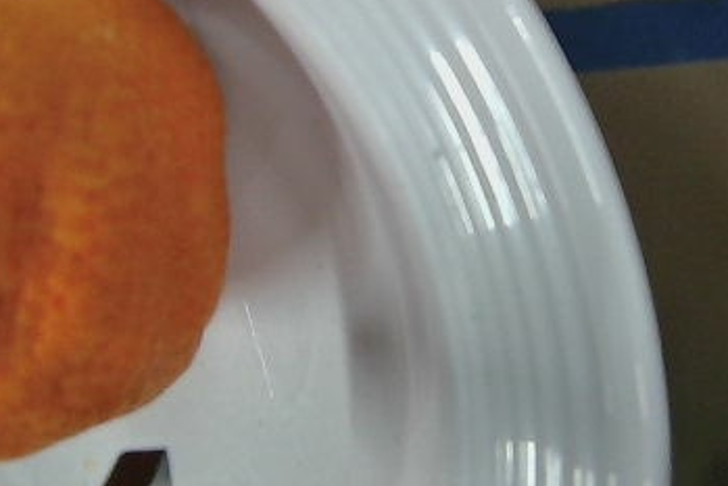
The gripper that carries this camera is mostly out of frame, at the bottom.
### lateral offset of the plate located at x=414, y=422 from the gripper fingers?
left: 0.6 cm

